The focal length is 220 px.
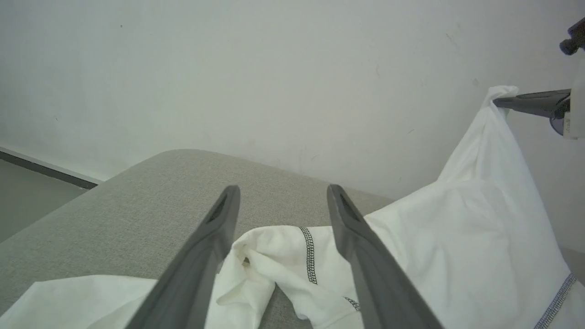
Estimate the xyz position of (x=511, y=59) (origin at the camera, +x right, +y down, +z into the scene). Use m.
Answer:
(0.435, -0.199, 0.418)

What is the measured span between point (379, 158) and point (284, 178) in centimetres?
27.1

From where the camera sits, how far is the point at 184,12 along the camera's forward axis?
0.499 meters

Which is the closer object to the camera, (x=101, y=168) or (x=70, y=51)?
(x=70, y=51)

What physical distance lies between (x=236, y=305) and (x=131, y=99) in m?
0.665

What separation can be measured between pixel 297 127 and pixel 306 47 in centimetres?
18.4

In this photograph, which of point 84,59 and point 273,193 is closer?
point 273,193

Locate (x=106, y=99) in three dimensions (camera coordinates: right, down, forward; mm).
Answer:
(-539, -177, 642)

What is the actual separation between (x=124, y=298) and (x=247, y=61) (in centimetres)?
48.4

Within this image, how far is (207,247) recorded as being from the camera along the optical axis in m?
0.071

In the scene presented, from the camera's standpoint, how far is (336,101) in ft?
1.718

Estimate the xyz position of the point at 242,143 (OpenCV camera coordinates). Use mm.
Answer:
(-132, -43, 621)

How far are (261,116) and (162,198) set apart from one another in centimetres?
32.5

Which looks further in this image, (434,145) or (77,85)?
(77,85)

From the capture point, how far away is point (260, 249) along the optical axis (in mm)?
223

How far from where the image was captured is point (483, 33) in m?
0.409

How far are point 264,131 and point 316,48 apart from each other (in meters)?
0.235

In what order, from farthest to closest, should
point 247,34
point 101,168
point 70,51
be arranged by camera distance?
1. point 101,168
2. point 70,51
3. point 247,34

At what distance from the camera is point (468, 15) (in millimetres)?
403

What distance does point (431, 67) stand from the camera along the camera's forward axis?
45.4 centimetres

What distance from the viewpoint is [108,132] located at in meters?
0.695

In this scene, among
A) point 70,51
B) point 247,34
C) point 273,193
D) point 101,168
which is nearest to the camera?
point 273,193

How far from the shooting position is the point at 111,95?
2.079ft
